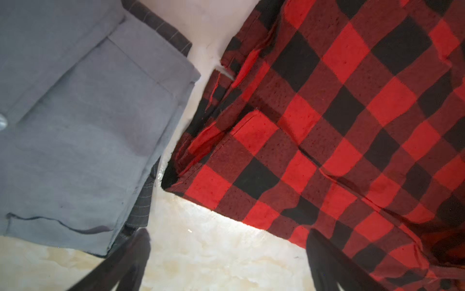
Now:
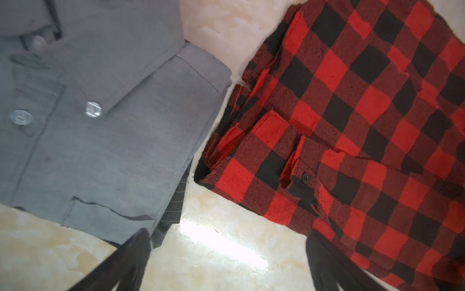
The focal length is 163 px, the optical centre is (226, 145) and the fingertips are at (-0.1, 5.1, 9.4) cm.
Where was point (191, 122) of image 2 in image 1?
[139, 134]
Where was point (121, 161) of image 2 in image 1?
[57, 177]
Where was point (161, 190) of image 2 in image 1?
[114, 205]
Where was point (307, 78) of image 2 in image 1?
[311, 64]
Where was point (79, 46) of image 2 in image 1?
out of view
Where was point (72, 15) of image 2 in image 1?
out of view
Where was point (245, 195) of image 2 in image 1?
[219, 204]
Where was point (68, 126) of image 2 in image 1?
out of view
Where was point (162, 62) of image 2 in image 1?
[87, 49]
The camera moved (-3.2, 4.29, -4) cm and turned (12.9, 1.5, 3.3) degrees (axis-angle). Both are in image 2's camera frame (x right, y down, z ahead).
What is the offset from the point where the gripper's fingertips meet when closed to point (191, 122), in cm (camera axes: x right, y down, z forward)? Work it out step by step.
Match in image 1: (139, 134)
Lens distortion: small
Without the rotation = (139, 134) rotated by (-12.9, -1.5, -3.3) degrees = (133, 176)
Parallax in x = 133 - 191 = -58 px
Pixels from centre = 133 - 226 = -93 px
Depth = (focal length * move right - pixels from centre * move ahead) / parallax = (163 * (-3.2) - (-93) * (-4)) / (-58) = (-521.6 - 372) / (-58) = -893.6 / (-58) = 15.4 cm
Right of the camera: about -3.4 cm
Down from the camera: about -2.0 cm
Offset = (right, down, depth) - fingertips = (-3.4, -2.0, 15.4) - (-0.1, 5.1, 9.4) = (-3.3, -7.1, 6.0) cm
Between the fingers? no
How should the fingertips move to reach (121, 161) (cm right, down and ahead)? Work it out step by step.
Match in image 1: (57, 177)
Lens distortion: small
Without the rotation = (57, 177) rotated by (-12.9, -1.5, -3.3) degrees = (37, 231)
Parallax in x = 37 - 121 = -84 px
Pixels from centre = 37 - 226 = -189 px
Depth = (focal length * move right - pixels from centre * move ahead) / parallax = (163 * (-3.2) - (-189) * (-4)) / (-84) = (-521.6 - 756) / (-84) = -1277.6 / (-84) = 15.2 cm
Right of the camera = (x - centre x) * depth / focal length = (121 - 226) * 15.2 / 163 = -9.8 cm
Down from the camera = (y - centre y) * depth / focal length = (161 - 145) * 15.2 / 163 = 1.5 cm
Offset = (right, down, depth) - fingertips = (-9.8, 1.5, 15.2) - (-0.1, 5.1, 9.4) = (-9.7, -3.6, 5.8) cm
Between the fingers? no
